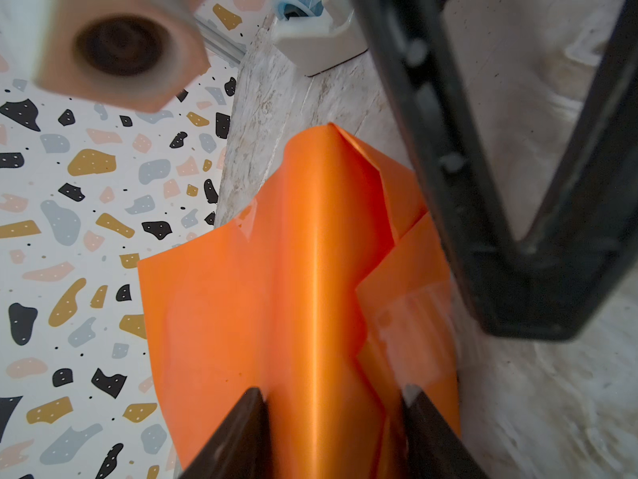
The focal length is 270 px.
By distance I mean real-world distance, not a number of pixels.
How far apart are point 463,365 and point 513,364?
19 mm

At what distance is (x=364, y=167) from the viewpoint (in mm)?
92

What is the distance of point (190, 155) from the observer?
554 millimetres

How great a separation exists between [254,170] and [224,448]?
0.353m

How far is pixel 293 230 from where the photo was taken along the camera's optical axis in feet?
0.280

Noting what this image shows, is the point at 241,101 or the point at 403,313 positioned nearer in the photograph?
the point at 403,313

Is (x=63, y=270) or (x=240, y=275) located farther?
(x=63, y=270)

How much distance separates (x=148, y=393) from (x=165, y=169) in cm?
35.7

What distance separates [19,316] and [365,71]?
1.661ft

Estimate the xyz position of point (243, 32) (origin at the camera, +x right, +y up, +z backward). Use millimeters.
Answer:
(-162, 422, -616)

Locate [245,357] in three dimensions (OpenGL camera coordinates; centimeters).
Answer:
(-2.9, -4.5, -11.0)

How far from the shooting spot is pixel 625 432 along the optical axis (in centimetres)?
7.1

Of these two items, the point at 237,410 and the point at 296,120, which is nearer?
the point at 237,410

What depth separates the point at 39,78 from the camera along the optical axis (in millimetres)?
67

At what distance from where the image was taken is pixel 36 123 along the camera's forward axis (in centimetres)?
43.3

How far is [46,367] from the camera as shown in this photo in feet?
1.242

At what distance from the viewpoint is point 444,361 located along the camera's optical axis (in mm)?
103

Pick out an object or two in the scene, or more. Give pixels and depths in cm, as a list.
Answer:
- paper (415,315): 9.1 cm
